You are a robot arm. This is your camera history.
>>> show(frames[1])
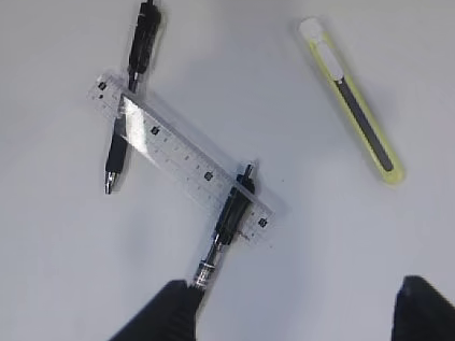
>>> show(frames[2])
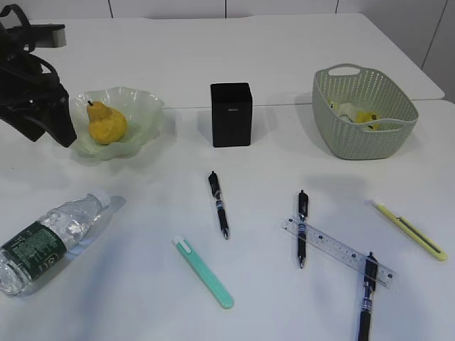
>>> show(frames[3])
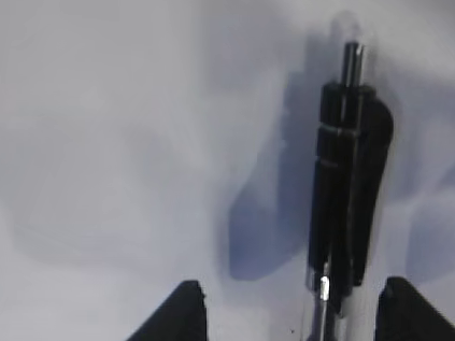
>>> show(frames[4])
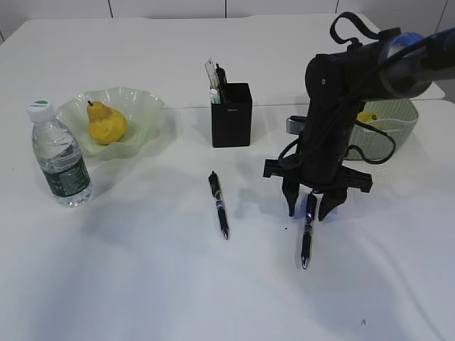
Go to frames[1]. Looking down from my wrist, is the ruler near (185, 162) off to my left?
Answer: yes
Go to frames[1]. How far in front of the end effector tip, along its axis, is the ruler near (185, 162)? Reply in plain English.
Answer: Approx. 0.243 m.
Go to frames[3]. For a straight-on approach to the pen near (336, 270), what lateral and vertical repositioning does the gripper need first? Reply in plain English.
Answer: Approximately 0.011 m right and 0.004 m up.
